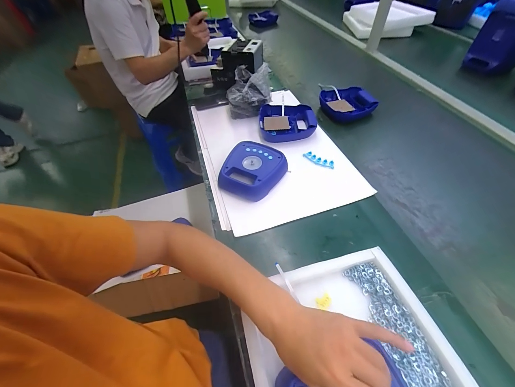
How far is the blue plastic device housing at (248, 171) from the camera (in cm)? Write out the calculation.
Opposite edges: (225, 159), (279, 181)
Actual size ~ 15.8 cm
Size in pixels = sqrt((279 - 225)**2 + (181 - 159)**2) = 58 px
Focal length ~ 230 px
Depth = focal length * actual size / size in pixels = 230 * 15.8 / 58 = 62.7 cm
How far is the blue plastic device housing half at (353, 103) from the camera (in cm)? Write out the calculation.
Opposite edges: (319, 101), (378, 104)
Actual size ~ 22.2 cm
Size in pixels = sqrt((378 - 319)**2 + (104 - 101)**2) = 59 px
Depth = focal length * actual size / size in pixels = 230 * 22.2 / 59 = 86.5 cm
